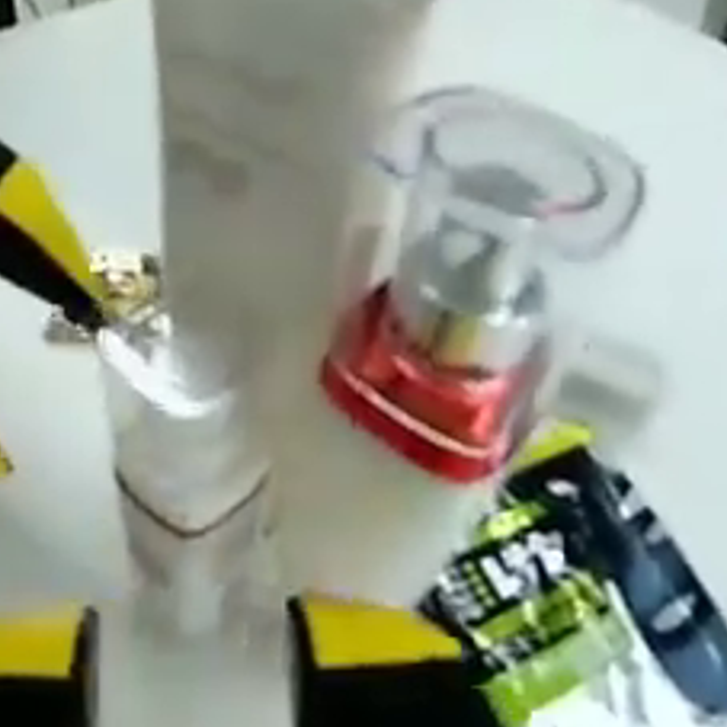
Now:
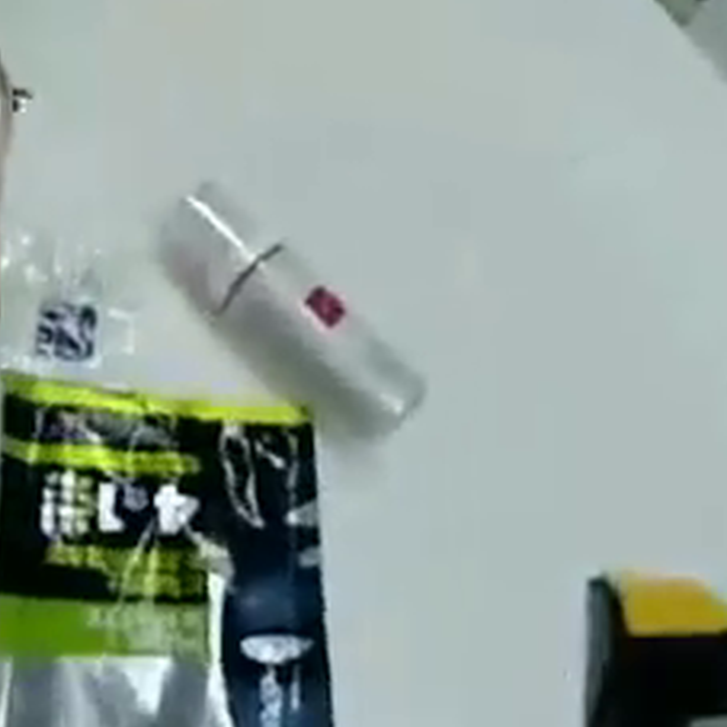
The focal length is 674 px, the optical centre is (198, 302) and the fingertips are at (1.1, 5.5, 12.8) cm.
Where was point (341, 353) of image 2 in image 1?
[595, 366]
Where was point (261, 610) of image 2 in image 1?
[644, 593]
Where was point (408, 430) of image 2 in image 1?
[657, 405]
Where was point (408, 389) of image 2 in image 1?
[650, 370]
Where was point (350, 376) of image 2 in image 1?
[609, 381]
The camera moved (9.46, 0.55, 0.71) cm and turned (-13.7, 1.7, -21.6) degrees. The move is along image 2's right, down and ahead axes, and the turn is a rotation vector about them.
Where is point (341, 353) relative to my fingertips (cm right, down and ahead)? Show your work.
In image 1: (595, 366)
Lens distortion: too large to triangulate
Depth by eye ≈ 24.2 cm
Right of the camera = (x - centre x) · depth / focal length = (341 - 198) · 24.2 / 674 = 5.1 cm
Down from the camera = (y - centre y) · depth / focal length = (353 - 302) · 24.2 / 674 = 1.8 cm
Offset = (right, down, depth) - fingertips = (5.1, 1.8, 24.2) - (1.1, 5.5, 12.8) = (4.0, -3.7, 11.4) cm
Would closing now pinch that exact spot? no
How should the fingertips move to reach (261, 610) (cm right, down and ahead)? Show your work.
In image 1: (644, 593)
Lens distortion: too large to triangulate
Depth by eye ≈ 20.9 cm
Right of the camera ≈ 2.1 cm
Down from the camera ≈ 10.4 cm
Offset = (right, down, depth) - fingertips = (2.1, 10.4, 20.9) - (1.1, 5.5, 12.8) = (1.0, 4.9, 8.1) cm
Would closing now pinch that exact spot? no
